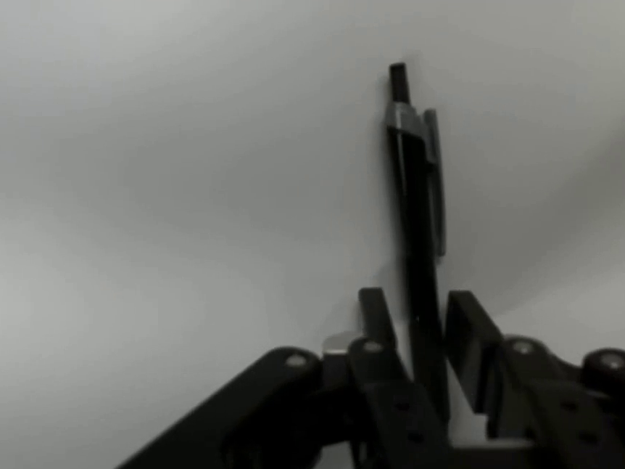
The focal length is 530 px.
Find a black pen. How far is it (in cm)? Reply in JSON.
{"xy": [412, 128], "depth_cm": 15.3}
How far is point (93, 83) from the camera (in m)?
0.148
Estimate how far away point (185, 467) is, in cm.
8.9
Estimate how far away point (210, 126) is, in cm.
15.4
